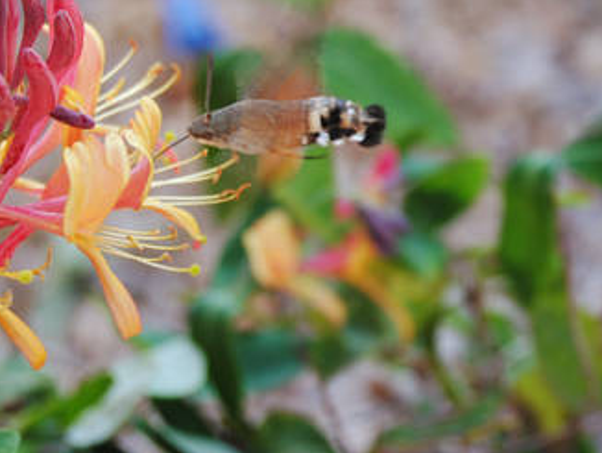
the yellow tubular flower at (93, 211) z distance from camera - 235 millimetres
